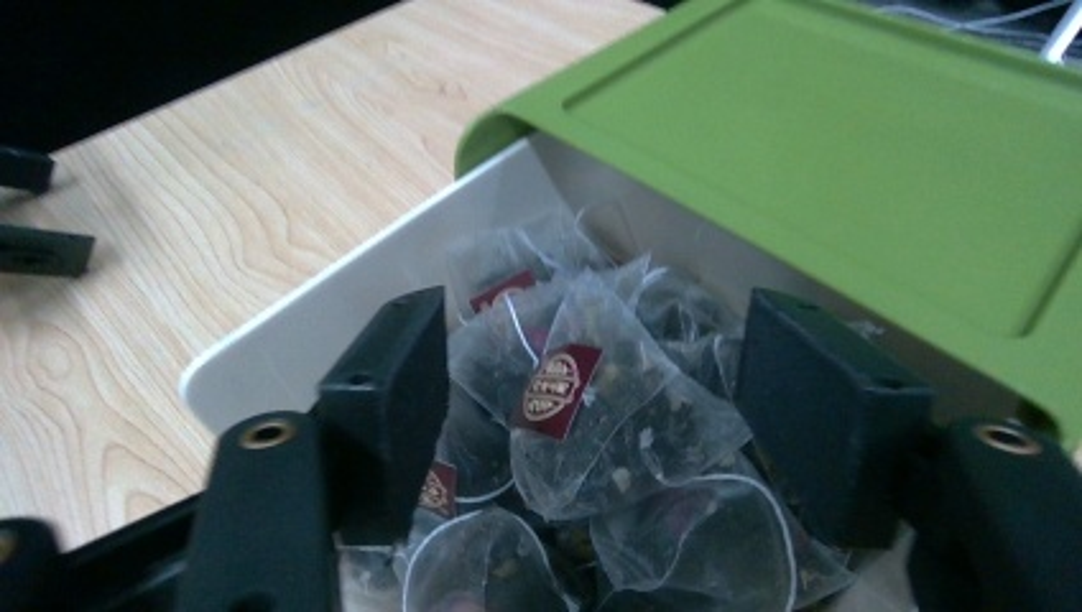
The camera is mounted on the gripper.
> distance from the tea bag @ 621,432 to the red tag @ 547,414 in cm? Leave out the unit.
1.6
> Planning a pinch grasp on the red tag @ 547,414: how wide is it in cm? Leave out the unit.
1.1
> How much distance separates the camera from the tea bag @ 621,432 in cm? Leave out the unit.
11.6
